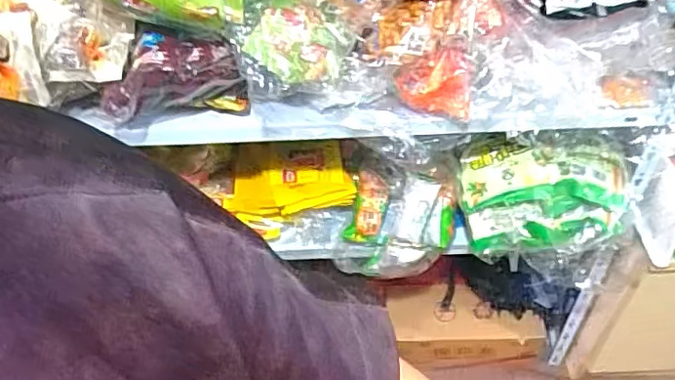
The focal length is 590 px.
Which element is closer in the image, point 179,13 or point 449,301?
point 179,13

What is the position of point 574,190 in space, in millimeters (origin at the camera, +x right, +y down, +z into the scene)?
(409, 0, 999)

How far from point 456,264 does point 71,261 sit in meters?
1.359

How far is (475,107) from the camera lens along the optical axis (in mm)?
878

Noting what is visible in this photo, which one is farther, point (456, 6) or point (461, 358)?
point (461, 358)

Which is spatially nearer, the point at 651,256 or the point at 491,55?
the point at 491,55

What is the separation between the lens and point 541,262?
3.749 feet

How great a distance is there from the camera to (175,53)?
85.0cm

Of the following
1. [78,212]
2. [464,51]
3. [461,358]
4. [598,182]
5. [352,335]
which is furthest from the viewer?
[461,358]

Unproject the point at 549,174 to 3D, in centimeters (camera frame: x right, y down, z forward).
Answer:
(38.3, -2.8, 104.7)

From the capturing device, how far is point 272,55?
824mm

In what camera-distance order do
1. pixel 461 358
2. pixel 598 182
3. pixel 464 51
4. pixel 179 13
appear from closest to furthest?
pixel 179 13, pixel 464 51, pixel 598 182, pixel 461 358

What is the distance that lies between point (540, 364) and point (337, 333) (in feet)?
4.562

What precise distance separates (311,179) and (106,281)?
950 millimetres

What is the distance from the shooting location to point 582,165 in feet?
3.361

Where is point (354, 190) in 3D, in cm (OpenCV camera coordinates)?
(3.5, 0.2, 116.0)

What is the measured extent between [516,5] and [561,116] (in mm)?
186

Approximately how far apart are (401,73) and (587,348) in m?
0.934

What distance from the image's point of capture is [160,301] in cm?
20.6

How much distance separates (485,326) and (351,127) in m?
0.774

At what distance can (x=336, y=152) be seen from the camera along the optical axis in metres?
1.176

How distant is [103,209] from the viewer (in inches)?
7.70

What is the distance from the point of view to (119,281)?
198 millimetres
